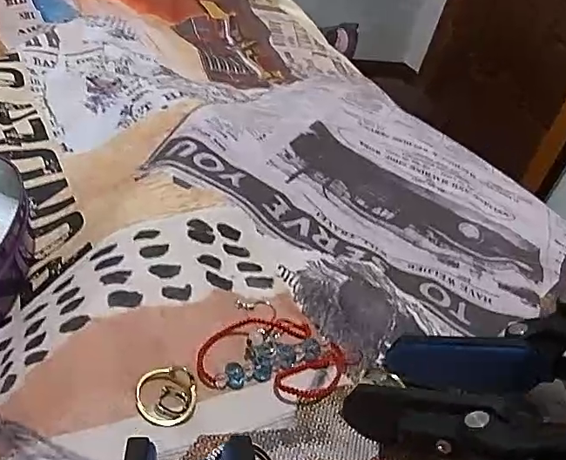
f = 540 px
- whether the surface at (x=66, y=420) is farther from the viewer than the surface at (x=205, y=84)
(Y/N)
- N
- whether the surface at (x=339, y=107) is farther from the viewer than the surface at (x=491, y=115)
(Y/N)
- N
- whether the surface at (x=549, y=60) is farther from the viewer than the surface at (x=112, y=57)
(Y/N)
- Y
- What is the distance between the camera and the surface at (x=482, y=365)? Round it. Don't use digits.
- Sixteen centimetres
- Work out how far the surface at (x=482, y=365) is from the surface at (x=66, y=420). Round it. Don't use digits.
- Thirteen centimetres
